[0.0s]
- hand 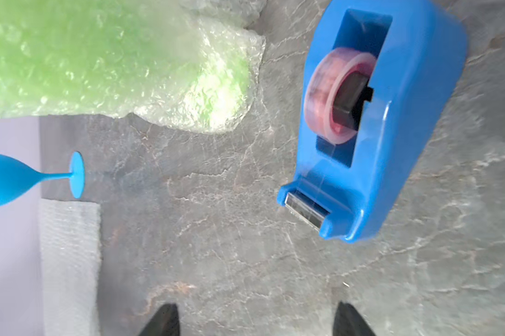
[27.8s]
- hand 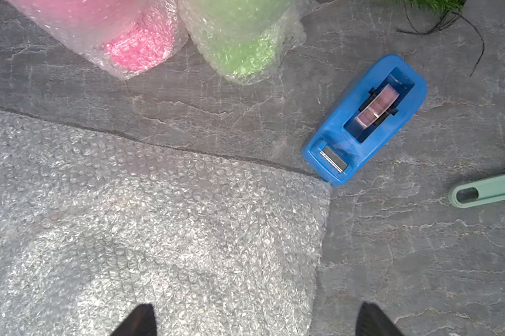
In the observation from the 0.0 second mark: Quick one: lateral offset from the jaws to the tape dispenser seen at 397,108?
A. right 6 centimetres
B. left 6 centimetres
A.
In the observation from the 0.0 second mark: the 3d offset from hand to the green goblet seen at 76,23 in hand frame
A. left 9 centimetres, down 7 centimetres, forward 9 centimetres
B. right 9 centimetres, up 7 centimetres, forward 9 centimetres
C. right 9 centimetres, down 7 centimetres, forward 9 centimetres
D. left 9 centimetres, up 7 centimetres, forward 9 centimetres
D.
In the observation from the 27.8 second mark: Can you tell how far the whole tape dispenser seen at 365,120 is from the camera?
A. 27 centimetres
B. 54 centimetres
A.
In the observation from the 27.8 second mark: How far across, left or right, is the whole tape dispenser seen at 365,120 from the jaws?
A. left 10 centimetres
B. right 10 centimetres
B.
